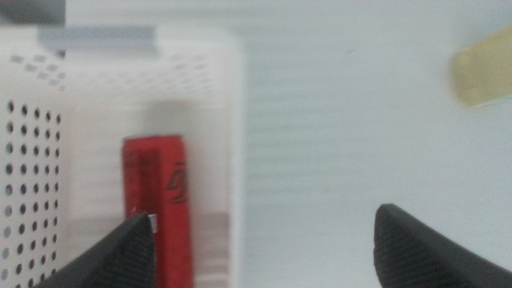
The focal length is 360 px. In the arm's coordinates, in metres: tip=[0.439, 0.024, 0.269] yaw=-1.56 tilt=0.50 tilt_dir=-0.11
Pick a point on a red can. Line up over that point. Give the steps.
Red can: pixel (156, 203)
Going straight down, the gripper lands at: (247, 207)
Error right in the image ≈ -0.073 m
Error up in the image ≈ 0.009 m
Image right, in the arm's axes = (cos(yaw), sin(yaw)) = (cos(-1.56), sin(-1.56)) = (0.011, -1.000)
Image up, in the arm's axes = (-sin(yaw), cos(yaw)) = (1.000, 0.011)
Move = error right * image right + error up * image up = -0.073 * (0.011, -1.000) + 0.009 * (1.000, 0.011) = (0.008, 0.073) m
Target = tip + move = (0.439, 0.024) + (0.008, 0.073) = (0.447, 0.097) m
Length of the move = sqrt(0.008^2 + 0.073^2) = 0.073 m
Lined up before the move (within 0.02 m)? 0.073 >= 0.02, so no
